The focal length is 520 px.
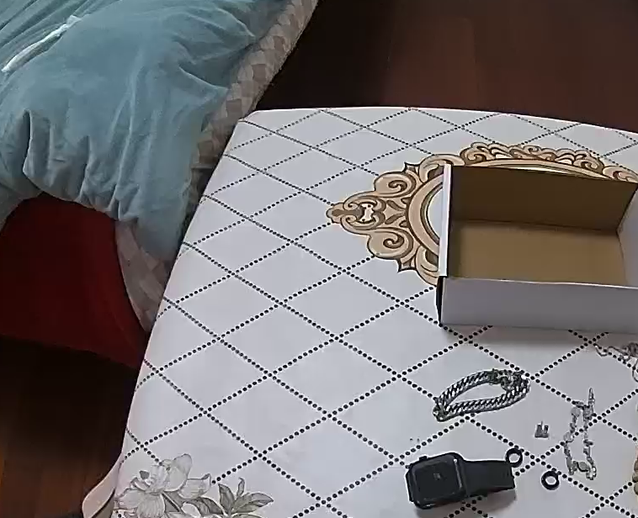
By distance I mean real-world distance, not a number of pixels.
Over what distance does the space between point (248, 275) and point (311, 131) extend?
20.5 cm

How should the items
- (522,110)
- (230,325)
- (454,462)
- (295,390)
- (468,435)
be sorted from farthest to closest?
1. (522,110)
2. (230,325)
3. (295,390)
4. (468,435)
5. (454,462)

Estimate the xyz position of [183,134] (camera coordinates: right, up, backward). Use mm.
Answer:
(-148, 136, -534)

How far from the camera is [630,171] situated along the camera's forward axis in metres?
0.49

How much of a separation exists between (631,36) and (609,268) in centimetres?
156.4

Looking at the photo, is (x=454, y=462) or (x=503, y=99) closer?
(x=454, y=462)

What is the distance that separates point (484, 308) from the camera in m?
0.39

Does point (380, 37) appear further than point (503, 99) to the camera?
Yes

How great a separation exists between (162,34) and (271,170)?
21.2 centimetres

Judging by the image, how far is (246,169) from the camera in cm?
57.6

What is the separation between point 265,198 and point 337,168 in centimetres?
8.2

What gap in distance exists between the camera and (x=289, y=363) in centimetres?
42.2

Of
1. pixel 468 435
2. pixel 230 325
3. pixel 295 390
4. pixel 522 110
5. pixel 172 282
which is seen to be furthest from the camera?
pixel 522 110

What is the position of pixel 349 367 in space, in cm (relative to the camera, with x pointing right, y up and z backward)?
(2.4, -8.7, -40.9)

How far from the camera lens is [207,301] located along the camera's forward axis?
1.560 feet

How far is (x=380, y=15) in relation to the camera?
166.1 cm

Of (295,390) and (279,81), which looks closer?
(295,390)

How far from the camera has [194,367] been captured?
43.6 centimetres

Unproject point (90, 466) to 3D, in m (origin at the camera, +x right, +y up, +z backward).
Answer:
(-0.462, -0.364, -0.875)

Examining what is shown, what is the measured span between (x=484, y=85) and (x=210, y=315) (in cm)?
116.1

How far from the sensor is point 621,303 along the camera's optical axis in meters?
0.35

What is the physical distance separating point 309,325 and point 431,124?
28.6 centimetres

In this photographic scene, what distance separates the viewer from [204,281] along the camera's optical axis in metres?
0.49
